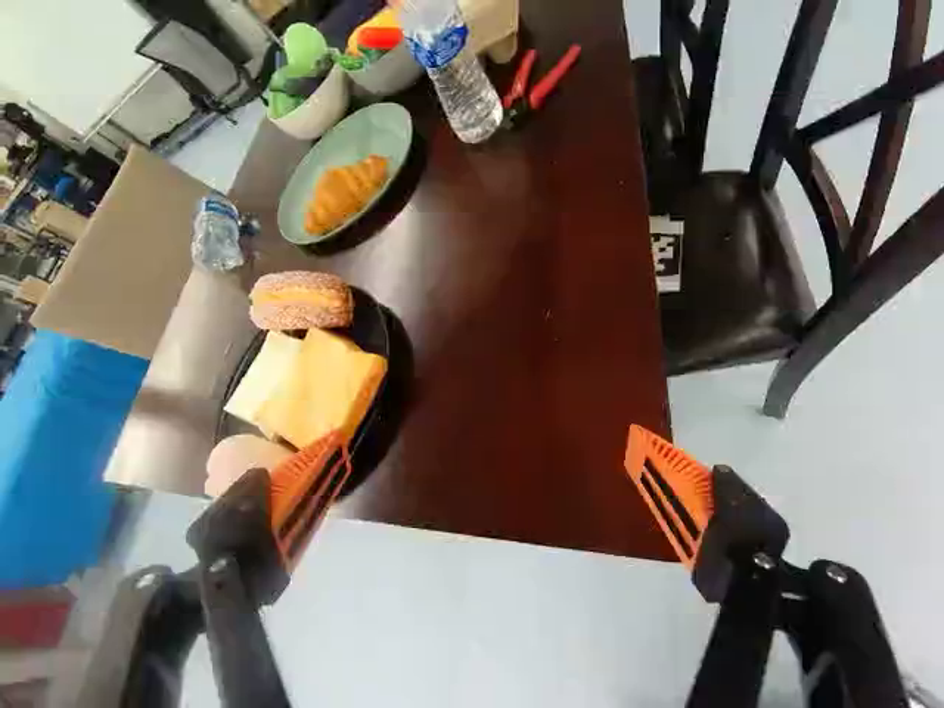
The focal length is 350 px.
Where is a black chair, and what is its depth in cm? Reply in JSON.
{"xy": [723, 272], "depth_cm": 54.6}
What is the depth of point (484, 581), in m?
0.877
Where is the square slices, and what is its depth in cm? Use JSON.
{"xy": [328, 387], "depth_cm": 32.7}
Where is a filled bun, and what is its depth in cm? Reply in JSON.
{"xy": [303, 303], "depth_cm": 35.9}
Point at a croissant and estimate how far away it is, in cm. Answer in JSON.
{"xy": [350, 193], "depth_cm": 46.1}
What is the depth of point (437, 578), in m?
0.930
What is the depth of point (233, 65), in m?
2.014
